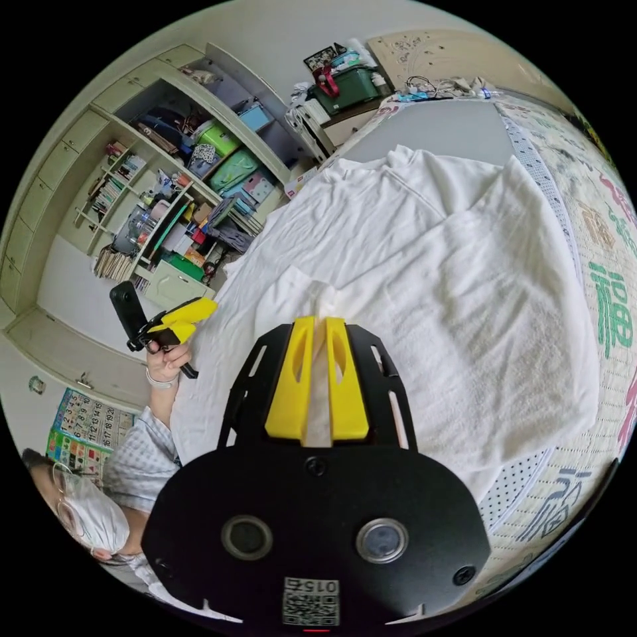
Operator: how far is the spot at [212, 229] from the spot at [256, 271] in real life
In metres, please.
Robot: 1.63
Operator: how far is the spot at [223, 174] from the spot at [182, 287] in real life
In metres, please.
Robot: 1.45
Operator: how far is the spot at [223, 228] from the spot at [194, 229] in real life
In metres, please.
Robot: 0.72
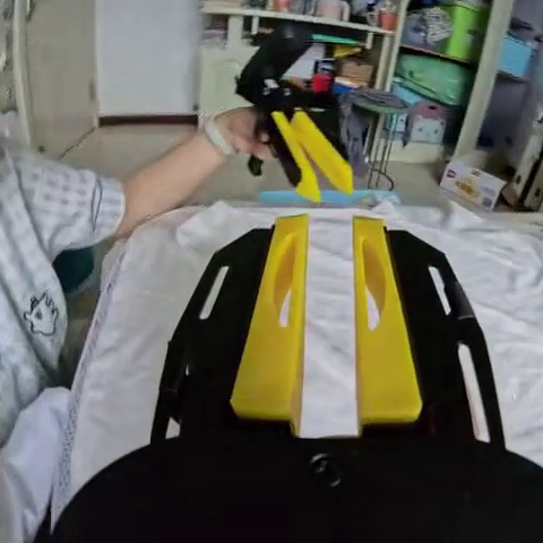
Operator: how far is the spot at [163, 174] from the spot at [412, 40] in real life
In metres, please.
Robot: 2.34
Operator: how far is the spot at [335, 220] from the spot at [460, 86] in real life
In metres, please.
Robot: 2.38
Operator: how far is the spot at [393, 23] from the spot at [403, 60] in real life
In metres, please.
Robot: 0.32
